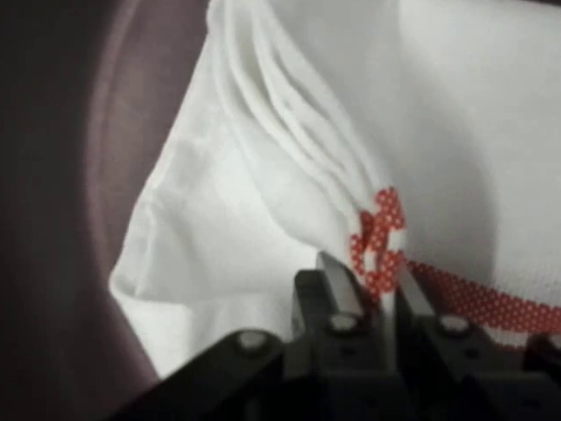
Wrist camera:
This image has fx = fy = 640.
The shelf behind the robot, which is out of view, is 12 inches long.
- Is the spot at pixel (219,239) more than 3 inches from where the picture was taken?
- yes
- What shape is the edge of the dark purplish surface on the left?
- Curved, like part of a circle
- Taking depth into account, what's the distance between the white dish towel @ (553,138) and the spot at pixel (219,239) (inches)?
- 3.6 inches
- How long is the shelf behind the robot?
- 12 inches
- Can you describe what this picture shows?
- A dark gripper is pinching a folded piece of white cloth with a red patterned stripe, which lies over a dark, rounded surface.
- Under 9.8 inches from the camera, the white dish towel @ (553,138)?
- yes
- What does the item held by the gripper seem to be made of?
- It seems to be made of soft woven fabric.
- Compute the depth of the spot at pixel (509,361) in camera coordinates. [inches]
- 4.8 inches
